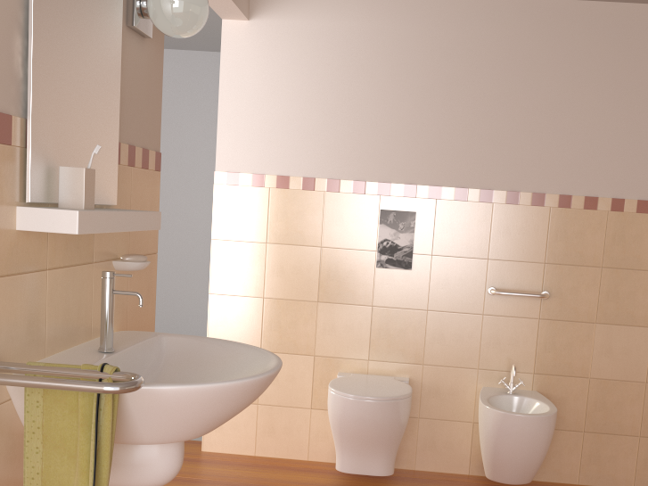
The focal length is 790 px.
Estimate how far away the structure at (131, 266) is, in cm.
226.6
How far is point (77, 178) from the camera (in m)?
1.755
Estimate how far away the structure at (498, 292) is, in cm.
373.5
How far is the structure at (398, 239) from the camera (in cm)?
378.0
